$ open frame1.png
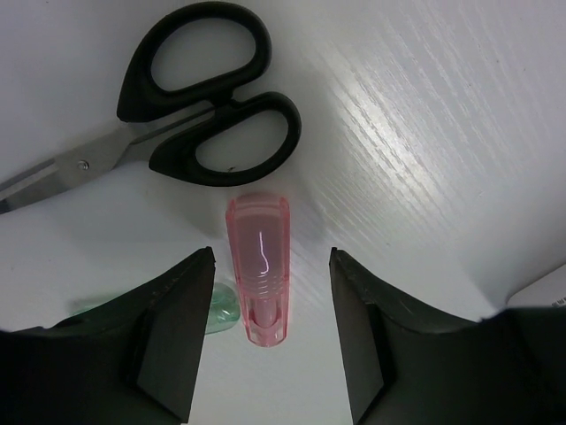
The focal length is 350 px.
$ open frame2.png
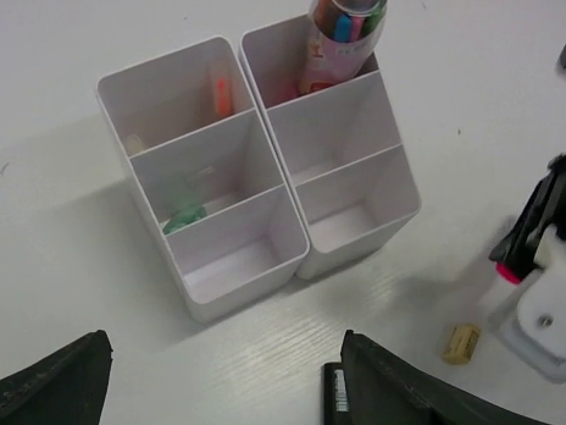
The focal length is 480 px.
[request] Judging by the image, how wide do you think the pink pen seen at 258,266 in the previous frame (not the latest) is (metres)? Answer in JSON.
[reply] {"value_m": 0.026}
